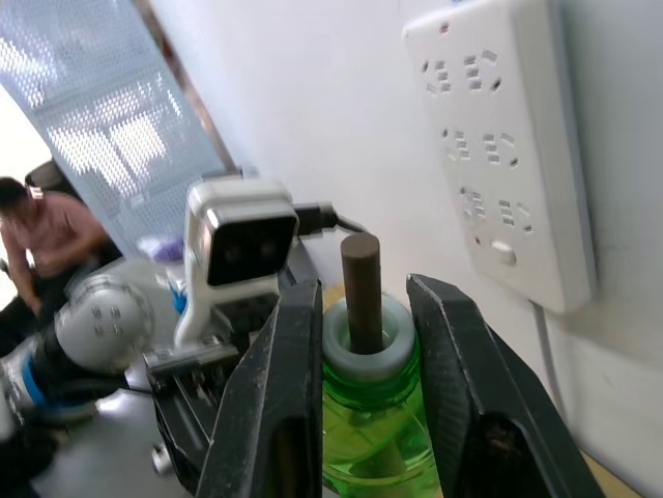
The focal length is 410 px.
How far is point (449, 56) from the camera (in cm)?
20.2
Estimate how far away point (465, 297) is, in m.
0.082
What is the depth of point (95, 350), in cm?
26.6
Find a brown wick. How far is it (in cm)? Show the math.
Pixel: (359, 277)
Edge pixels: (359, 234), (364, 354)
Span in pixels = √((364 - 359)² + (354 - 234)²) = 120 px
True span ≈ 2.5 cm
Depth = focal length × true span / span in pixels = 410 × 2.5 / 120 = 8.5 cm
